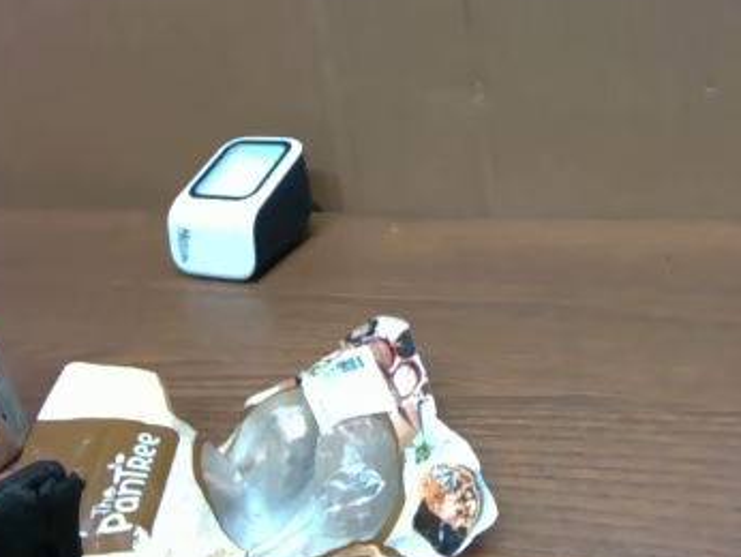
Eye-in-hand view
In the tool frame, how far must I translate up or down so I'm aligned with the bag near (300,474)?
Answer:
down by 162 mm
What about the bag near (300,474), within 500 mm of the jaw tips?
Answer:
yes
